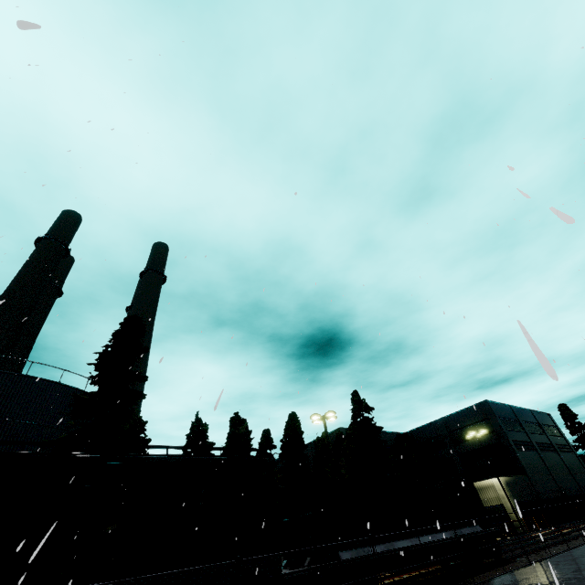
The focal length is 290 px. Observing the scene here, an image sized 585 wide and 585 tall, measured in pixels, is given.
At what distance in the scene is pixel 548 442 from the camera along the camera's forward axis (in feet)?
160

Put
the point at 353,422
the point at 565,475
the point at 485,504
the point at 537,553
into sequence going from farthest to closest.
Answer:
the point at 565,475 > the point at 485,504 > the point at 353,422 > the point at 537,553

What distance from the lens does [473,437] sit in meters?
44.7

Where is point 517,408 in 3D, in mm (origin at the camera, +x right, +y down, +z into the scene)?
(38612, 19815, 50125)

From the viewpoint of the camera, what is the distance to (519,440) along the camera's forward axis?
142 feet

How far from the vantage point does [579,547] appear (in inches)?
659

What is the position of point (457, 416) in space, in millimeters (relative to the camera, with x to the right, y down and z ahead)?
(26793, 20113, 47500)

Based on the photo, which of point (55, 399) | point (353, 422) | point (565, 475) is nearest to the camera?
point (55, 399)

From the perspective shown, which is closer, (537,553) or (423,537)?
(423,537)

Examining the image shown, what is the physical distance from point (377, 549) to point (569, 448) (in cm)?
6374

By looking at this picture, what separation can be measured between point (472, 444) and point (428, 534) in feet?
127

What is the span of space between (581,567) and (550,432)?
5429 cm

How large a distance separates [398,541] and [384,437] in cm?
4192

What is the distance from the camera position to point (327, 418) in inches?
965

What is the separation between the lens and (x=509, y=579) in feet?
39.0

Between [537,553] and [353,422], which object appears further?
[353,422]

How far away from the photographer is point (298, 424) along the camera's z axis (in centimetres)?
3894

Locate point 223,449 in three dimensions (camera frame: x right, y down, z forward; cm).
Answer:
(-266, 604, 1127)

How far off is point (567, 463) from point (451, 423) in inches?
761

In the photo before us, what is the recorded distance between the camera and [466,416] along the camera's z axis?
46.4 meters

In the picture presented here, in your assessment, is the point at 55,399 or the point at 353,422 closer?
the point at 55,399

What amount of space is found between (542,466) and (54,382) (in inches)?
2388

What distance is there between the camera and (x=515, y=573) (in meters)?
12.9
